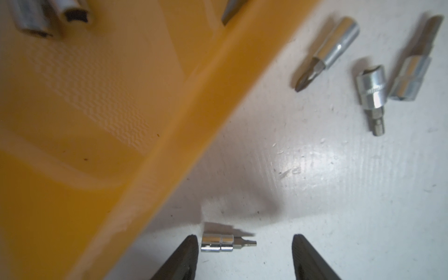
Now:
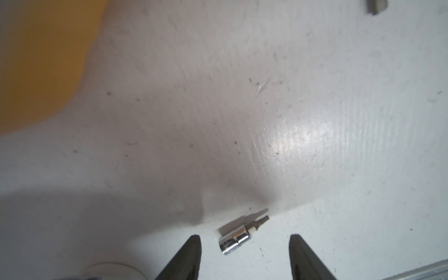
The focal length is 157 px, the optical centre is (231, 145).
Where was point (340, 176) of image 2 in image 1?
[344, 244]
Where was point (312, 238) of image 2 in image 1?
out of view
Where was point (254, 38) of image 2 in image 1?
[277, 142]
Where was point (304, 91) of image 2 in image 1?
[314, 179]
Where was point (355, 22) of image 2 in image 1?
[356, 135]
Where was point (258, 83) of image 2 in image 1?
[278, 171]
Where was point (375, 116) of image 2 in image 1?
[375, 200]
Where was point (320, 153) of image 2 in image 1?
[327, 225]
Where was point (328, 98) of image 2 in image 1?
[334, 184]
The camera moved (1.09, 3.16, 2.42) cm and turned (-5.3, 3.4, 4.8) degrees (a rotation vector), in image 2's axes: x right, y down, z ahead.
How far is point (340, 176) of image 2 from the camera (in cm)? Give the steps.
Match in image 1: (344, 244)
Lens distortion: small, but non-square pixels can throw off triangulation
Depth ≈ 10.2 cm
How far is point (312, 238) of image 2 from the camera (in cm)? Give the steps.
Match in image 1: out of view, so can't triangulate
Depth ≈ 12.3 cm
